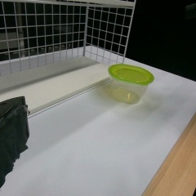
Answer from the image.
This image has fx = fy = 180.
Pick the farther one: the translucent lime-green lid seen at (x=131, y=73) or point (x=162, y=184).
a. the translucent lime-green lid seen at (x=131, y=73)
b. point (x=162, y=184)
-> a
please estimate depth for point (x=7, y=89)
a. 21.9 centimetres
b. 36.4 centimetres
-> b
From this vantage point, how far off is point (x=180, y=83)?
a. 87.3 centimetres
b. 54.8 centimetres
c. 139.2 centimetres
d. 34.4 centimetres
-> b
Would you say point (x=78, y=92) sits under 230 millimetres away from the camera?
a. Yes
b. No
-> b
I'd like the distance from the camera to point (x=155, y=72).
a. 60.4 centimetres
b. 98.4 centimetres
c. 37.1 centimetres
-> a
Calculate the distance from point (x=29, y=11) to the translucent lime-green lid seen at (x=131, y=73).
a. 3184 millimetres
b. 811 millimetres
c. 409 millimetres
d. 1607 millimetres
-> c
